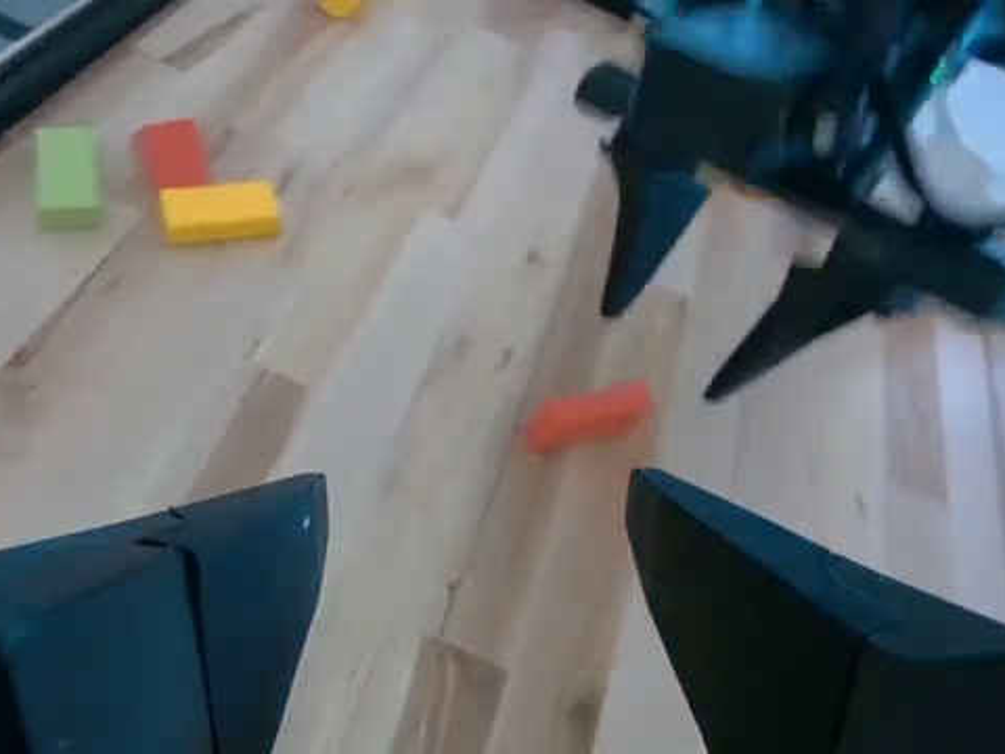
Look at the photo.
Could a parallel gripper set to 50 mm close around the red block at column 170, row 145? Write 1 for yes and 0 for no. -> 1
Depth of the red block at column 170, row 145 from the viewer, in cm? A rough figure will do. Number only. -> 38
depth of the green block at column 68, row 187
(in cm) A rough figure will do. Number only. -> 35
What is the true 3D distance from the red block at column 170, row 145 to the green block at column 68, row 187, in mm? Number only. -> 60
